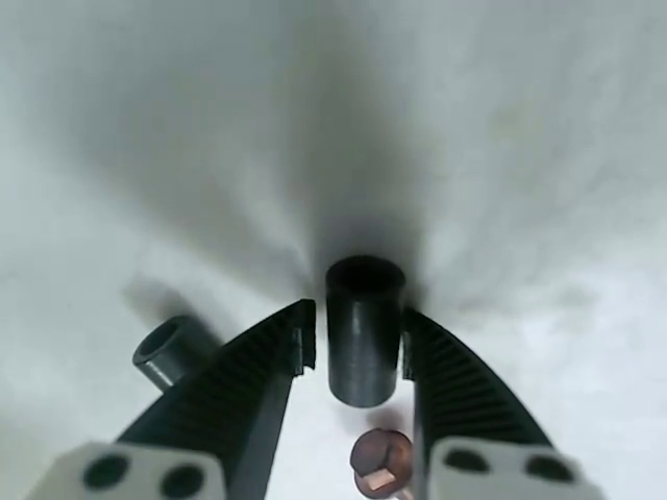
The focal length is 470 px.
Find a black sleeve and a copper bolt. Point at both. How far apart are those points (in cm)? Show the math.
Black sleeve: at (365, 333), depth ≈ 11.3 cm
Copper bolt: at (380, 465), depth ≈ 13.7 cm
Gap in the image plane ≈ 4.3 cm
Depth gap = 13.7 - 11.3 = 2.4 cm
Distance = sqrt(gap in the image plane^2 + depth gap^2) = sqrt(4.3^2 + 2.4^2) = 4.9 cm
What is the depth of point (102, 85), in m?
0.103
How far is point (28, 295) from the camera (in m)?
0.144
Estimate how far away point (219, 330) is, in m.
0.141
